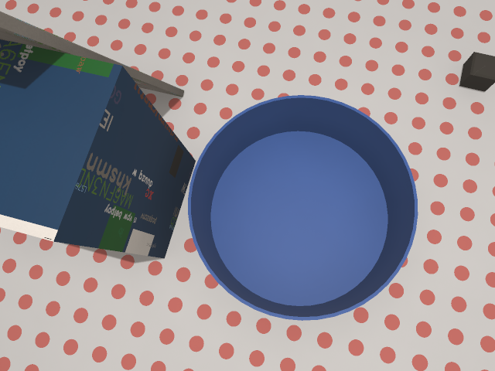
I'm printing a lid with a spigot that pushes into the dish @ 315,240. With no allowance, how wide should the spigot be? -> 14.1 cm.
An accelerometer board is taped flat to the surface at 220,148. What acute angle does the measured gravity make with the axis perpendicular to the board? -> 88°.
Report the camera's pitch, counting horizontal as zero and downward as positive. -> 75°.
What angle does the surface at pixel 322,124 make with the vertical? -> 3°.
